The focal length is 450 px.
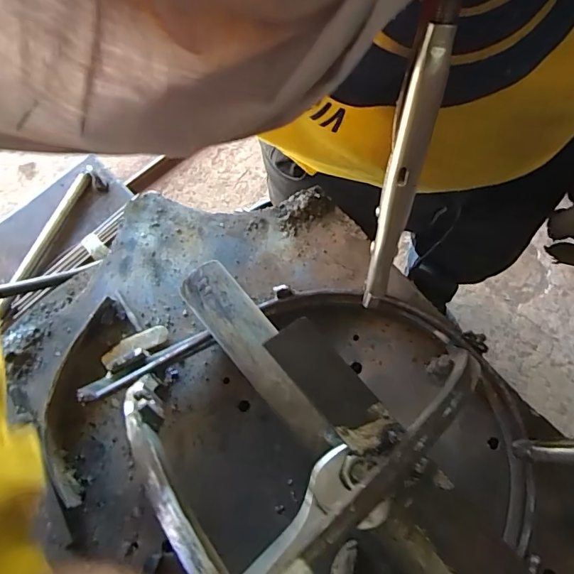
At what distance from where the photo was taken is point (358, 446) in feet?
0.648

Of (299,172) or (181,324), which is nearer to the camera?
(181,324)

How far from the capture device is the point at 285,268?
32.5cm

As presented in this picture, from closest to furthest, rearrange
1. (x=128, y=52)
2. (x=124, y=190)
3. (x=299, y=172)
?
(x=128, y=52)
(x=299, y=172)
(x=124, y=190)

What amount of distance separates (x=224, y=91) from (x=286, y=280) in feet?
0.539

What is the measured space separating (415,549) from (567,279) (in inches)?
46.47

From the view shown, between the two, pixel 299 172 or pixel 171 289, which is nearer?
pixel 171 289

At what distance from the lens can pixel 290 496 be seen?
0.934ft

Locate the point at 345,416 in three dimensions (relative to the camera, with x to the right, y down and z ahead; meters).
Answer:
(0.026, 0.058, 0.202)

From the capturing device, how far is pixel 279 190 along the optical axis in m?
0.507

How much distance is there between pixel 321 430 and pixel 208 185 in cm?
113.6

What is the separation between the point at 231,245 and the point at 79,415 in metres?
0.155

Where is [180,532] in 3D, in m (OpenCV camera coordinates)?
(-0.041, 0.094, 0.174)

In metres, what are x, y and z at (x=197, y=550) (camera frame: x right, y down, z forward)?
(-0.034, 0.099, 0.170)

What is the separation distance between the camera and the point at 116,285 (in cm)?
32.6

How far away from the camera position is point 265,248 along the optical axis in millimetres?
329

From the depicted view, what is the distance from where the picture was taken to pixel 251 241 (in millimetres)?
331

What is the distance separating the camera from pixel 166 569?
0.902ft

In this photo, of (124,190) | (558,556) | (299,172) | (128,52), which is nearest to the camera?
(128,52)

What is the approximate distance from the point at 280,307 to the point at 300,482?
11.3cm

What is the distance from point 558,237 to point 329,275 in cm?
30.1

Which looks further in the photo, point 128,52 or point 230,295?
point 230,295

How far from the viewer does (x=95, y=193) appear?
69.6 centimetres
